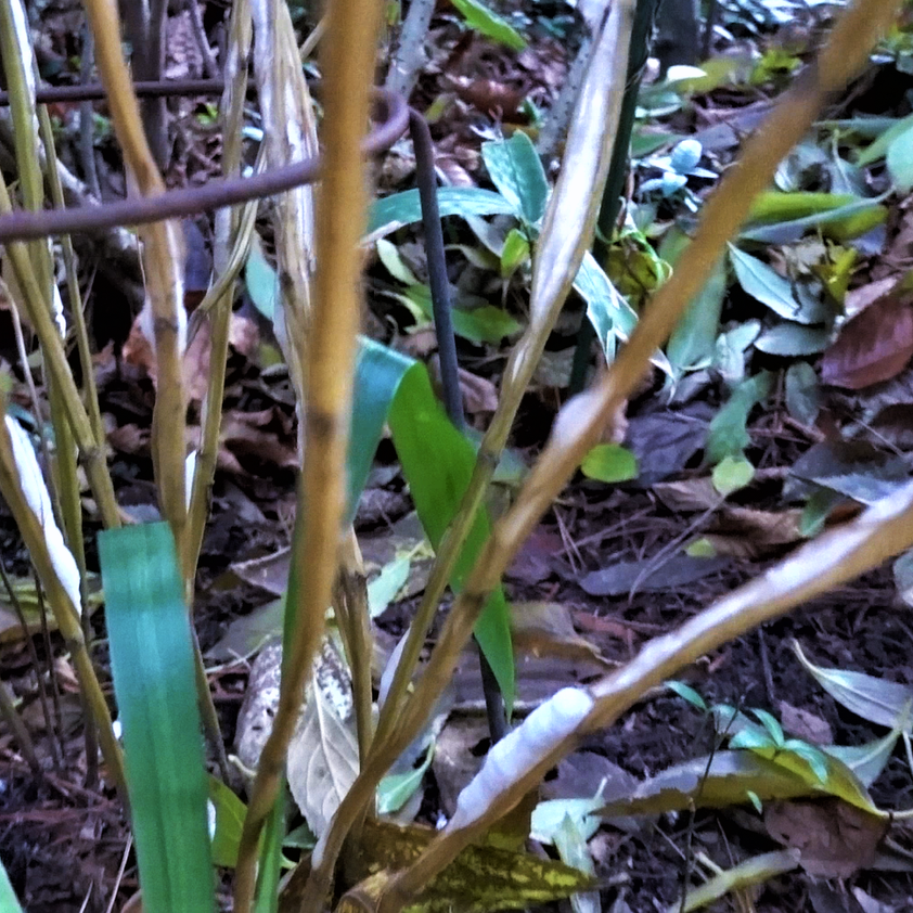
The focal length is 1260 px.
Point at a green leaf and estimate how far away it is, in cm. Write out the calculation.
Position in the image: (426, 475)
Endpoints: (364, 339), (512, 704)
Size in the image = sqrt((512 - 364)**2 + (704 - 339)**2) = 394 px
Real size ~ 13.5 cm
Depth = focal length * real size / size in the image = 1260 * 13.5 / 394 = 43.2 cm
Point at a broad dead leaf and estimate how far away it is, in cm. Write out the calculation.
Position in the image: (323, 744)
Endpoints: (314, 833), (334, 650)
Size in the image = sqrt((334 - 314)**2 + (833 - 650)**2) = 184 px
Real size ~ 8.6 cm
Depth = focal length * real size / size in the image = 1260 * 8.6 / 184 = 58.9 cm
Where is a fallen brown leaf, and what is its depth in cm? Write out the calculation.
Position in the image: (826, 834)
Endpoints: (763, 817), (875, 848)
Size in the image = sqrt((875 - 763)**2 + (848 - 817)**2) = 116 px
Real size ~ 5.3 cm
Depth = focal length * real size / size in the image = 1260 * 5.3 / 116 = 57.6 cm
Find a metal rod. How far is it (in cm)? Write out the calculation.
Position in the image: (450, 359)
Endpoints: (413, 110), (497, 738)
Size in the image = sqrt((497 - 413)**2 + (738 - 110)**2) = 634 px
Real size ~ 25.8 cm
Depth = focal length * real size / size in the image = 1260 * 25.8 / 634 = 51.3 cm
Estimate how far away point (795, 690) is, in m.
0.665
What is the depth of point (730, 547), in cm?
76.8
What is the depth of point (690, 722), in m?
0.645
